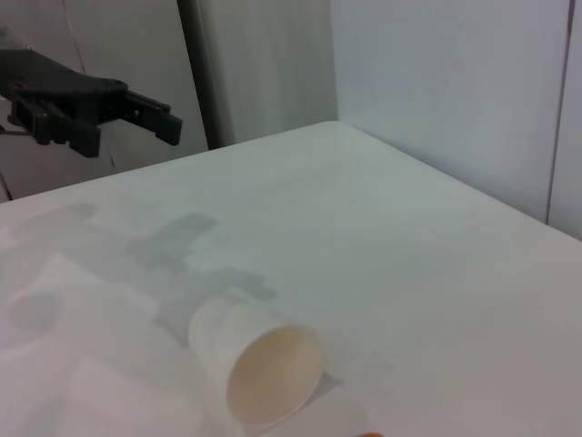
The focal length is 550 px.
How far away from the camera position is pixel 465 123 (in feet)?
2.05

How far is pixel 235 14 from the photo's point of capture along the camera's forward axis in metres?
1.57

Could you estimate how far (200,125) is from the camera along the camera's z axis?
203.8cm

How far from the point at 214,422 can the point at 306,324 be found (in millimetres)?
117

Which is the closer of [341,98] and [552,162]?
[552,162]

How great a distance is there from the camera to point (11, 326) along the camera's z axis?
19.33 inches

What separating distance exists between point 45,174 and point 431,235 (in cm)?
159.0

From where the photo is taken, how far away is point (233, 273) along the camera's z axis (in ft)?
1.75

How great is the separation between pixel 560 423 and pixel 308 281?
0.766 ft

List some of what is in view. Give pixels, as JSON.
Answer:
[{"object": "stains", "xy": [368, 433]}]

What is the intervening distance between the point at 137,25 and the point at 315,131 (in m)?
1.15

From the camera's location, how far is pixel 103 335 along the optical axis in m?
0.47

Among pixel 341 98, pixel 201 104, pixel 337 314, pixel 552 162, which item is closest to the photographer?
pixel 337 314

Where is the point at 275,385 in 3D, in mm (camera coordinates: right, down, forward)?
(-16, 119, 396)

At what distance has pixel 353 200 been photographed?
647 millimetres

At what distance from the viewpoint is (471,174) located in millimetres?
643

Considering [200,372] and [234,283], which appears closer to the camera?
[200,372]

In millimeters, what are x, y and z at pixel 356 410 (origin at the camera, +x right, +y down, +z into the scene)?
(40, 128, 372)
